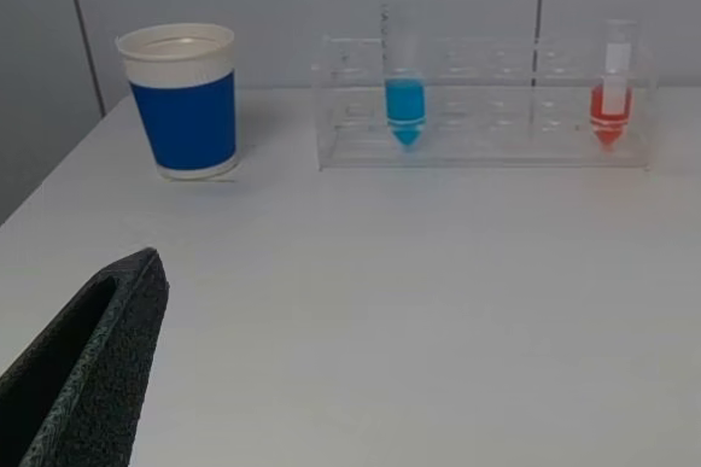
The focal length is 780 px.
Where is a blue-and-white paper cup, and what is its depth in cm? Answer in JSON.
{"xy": [177, 56], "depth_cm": 49.8}
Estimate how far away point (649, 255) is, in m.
0.464
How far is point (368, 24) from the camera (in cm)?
69.3
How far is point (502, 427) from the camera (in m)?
0.348
